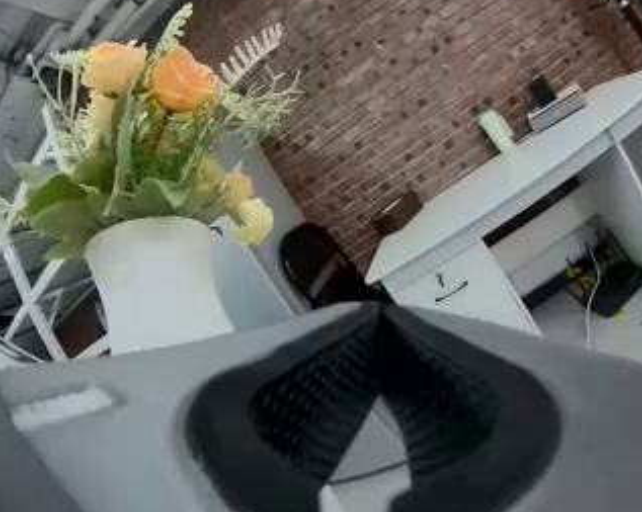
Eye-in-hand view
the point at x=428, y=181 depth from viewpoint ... 1.38 m
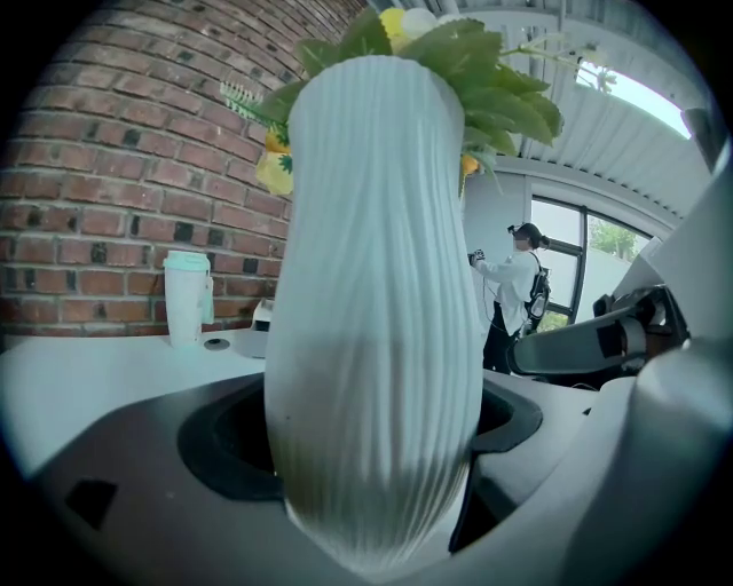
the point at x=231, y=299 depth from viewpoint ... 0.41 m
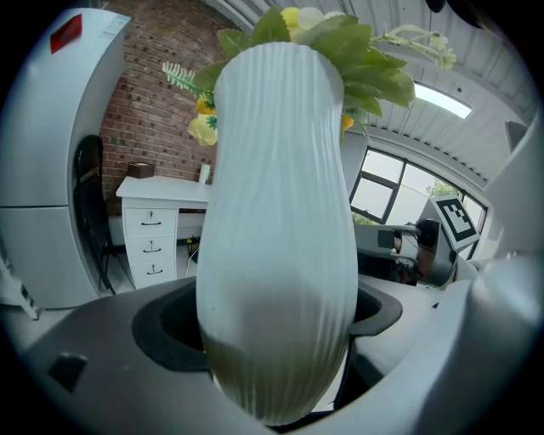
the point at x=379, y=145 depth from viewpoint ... 2.22 m
